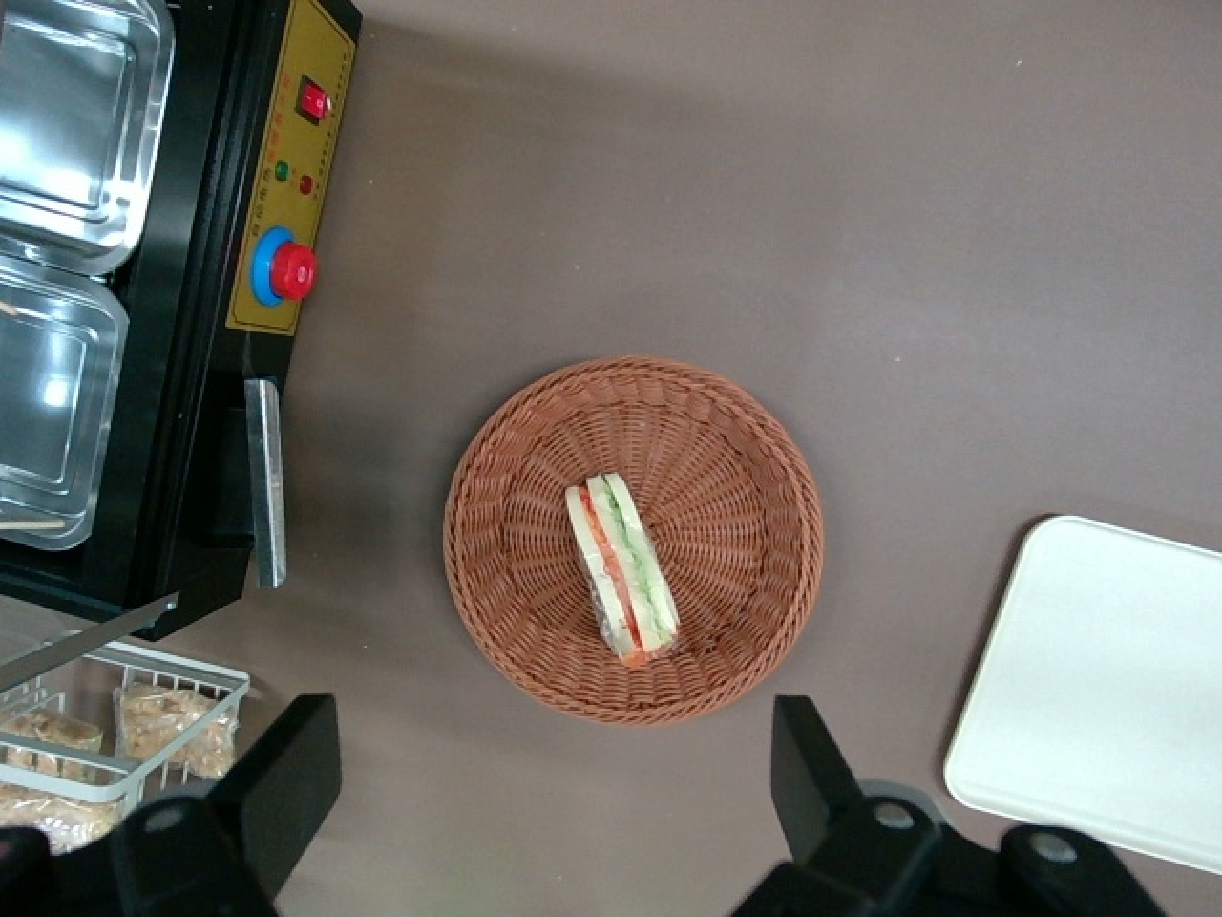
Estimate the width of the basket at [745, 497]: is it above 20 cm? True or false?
True
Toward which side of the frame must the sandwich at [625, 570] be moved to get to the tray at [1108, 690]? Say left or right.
Right
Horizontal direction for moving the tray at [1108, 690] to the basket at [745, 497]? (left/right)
Left
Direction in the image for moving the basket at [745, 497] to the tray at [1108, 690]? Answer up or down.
Down
